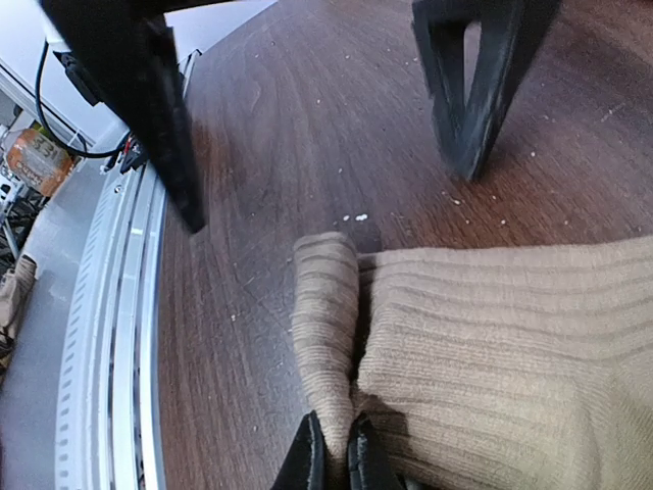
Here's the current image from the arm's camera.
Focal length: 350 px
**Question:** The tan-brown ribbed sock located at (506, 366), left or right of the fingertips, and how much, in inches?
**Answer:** 1.8 in right

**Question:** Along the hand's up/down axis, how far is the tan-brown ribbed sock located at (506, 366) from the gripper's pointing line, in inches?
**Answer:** 0.9 in up

